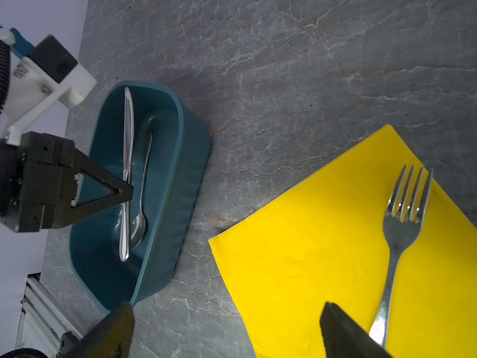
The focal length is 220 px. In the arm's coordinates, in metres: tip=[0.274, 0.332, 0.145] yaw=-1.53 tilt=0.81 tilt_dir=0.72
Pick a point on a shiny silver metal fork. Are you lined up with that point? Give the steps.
Shiny silver metal fork: at (397, 238)
Spot straight below the gripper: (301, 264)
Gap right in the picture ≈ 0.071 m
Gap up in the picture ≈ 0.025 m
Picture right, in the arm's axes = (cos(yaw), sin(yaw)) = (cos(-1.53), sin(-1.53)) = (0.041, -0.999)
Picture up, in the arm's axes = (-sin(yaw), cos(yaw)) = (0.999, 0.041)
Move = gap right · picture right + gap up · picture up = 0.071 · (0.041, -0.999) + 0.025 · (0.999, 0.041) = (0.028, -0.070) m
Goal = tip + move = (0.274, 0.332) + (0.028, -0.070) = (0.302, 0.262) m
Distance to move = √(0.028² + (-0.070)²) = 0.075 m
Lined up (within 0.02 m)? 0.075 ≥ 0.02, so no
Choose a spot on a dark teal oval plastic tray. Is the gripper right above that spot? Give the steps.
Dark teal oval plastic tray: at (184, 190)
Spot straight below the gripper: (301, 264)
Gap right in the picture ≈ -0.117 m
Gap up in the picture ≈ 0.069 m
Picture right, in the arm's axes = (cos(yaw), sin(yaw)) = (cos(-1.53), sin(-1.53)) = (0.041, -0.999)
Picture up, in the arm's axes = (-sin(yaw), cos(yaw)) = (0.999, 0.041)
Move = gap right · picture right + gap up · picture up = -0.117 · (0.041, -0.999) + 0.069 · (0.999, 0.041) = (0.064, 0.120) m
Goal = tip + move = (0.274, 0.332) + (0.064, 0.120) = (0.338, 0.452) m
Distance to move = √(0.064² + 0.120²) = 0.136 m
Lined up (within 0.02 m)? 0.136 ≥ 0.02, so no
